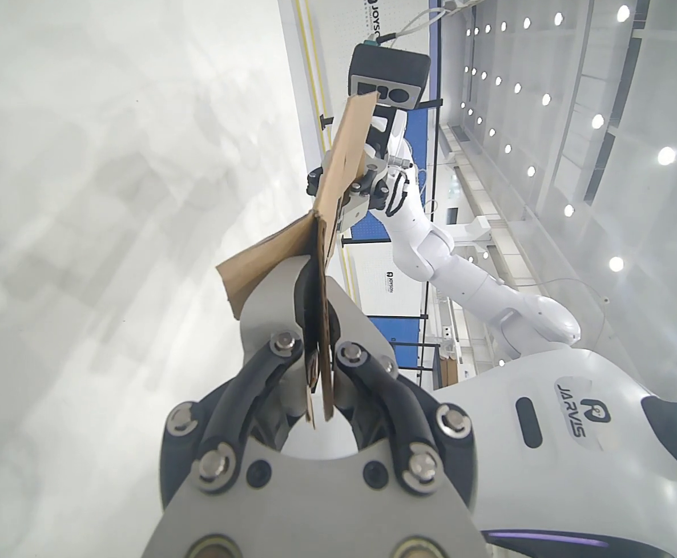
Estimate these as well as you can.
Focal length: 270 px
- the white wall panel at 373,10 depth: 2.2 meters
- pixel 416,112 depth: 2.5 meters
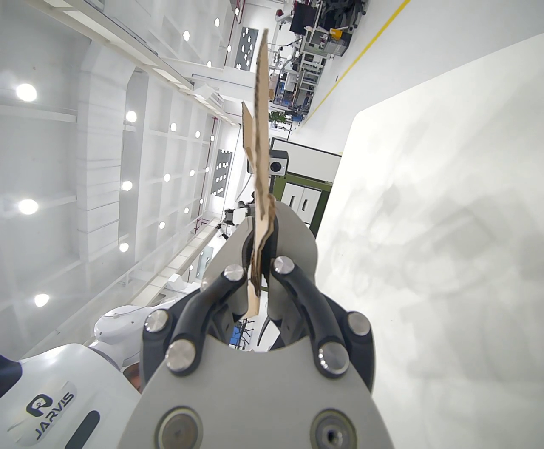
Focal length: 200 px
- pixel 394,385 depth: 0.2 meters
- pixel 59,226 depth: 3.6 meters
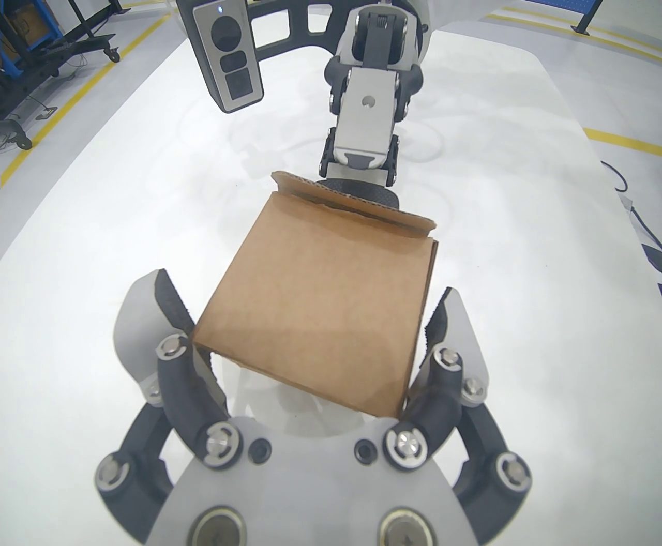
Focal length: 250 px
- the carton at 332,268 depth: 0.1 meters
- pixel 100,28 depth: 2.1 meters
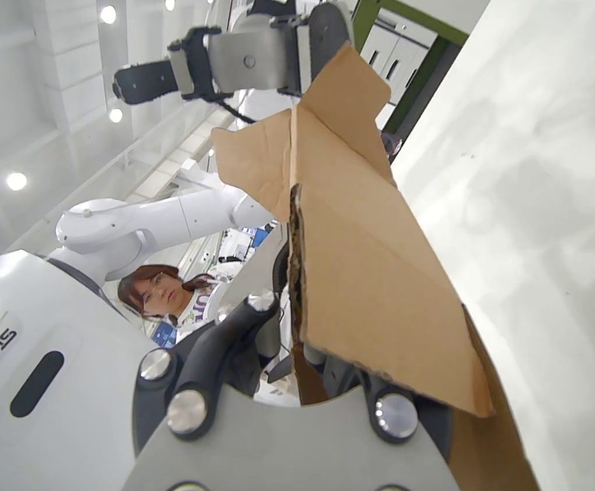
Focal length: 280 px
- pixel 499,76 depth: 0.3 meters
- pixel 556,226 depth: 0.2 meters
